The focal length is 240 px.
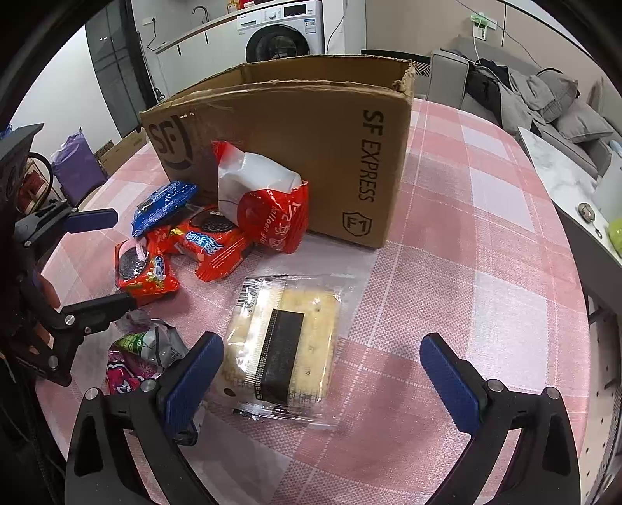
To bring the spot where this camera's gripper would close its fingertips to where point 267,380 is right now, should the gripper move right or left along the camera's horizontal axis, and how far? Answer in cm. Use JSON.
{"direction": "left", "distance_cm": 2.5}

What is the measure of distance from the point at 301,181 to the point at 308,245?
0.052 m

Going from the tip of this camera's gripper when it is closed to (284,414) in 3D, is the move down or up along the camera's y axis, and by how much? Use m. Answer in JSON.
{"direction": "down", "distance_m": 0.033}

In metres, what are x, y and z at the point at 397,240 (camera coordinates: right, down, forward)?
(0.054, -0.020, 0.162)

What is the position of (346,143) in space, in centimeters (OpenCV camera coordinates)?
(1.1, -5.7, 9.8)

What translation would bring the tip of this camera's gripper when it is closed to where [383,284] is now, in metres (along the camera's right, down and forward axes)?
(0.037, -0.027, 0.015)

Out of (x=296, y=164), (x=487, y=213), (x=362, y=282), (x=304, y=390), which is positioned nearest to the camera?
(x=304, y=390)

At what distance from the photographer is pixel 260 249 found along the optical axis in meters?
0.162

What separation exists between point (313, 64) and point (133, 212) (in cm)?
25.4

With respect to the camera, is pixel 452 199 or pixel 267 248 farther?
pixel 452 199

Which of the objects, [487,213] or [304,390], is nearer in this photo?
[304,390]

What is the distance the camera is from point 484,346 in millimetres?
116

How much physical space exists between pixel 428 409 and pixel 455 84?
4.398 feet

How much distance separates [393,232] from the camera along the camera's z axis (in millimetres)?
166

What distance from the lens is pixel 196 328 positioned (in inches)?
5.13

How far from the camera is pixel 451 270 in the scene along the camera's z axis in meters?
0.147

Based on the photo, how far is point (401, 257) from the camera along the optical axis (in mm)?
154

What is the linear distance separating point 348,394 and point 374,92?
0.139 meters

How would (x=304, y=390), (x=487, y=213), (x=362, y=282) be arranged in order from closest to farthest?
(x=304, y=390) < (x=362, y=282) < (x=487, y=213)

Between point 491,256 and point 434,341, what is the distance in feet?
0.355

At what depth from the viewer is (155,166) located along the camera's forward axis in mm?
262

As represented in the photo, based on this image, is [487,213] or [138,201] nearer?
[487,213]

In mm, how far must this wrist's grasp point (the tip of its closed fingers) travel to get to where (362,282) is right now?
40

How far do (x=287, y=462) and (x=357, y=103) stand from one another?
16.9 centimetres

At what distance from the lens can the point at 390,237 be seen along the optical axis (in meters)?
0.164

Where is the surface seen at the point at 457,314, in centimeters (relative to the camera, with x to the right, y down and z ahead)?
(8.4, 2.9, 13.0)

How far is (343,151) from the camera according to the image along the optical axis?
10.2cm
